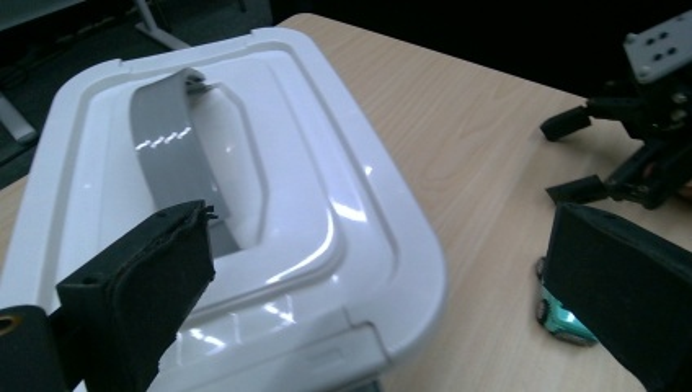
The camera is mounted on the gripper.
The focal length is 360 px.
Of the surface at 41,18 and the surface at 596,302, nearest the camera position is the surface at 596,302.
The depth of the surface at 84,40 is 191.0 cm.
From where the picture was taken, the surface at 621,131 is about 37.0 cm away.
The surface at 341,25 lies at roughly 54.1 cm from the camera.
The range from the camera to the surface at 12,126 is 137.9 cm.
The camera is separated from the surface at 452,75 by 44.5 cm.
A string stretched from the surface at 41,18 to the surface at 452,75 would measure 232.1 cm.
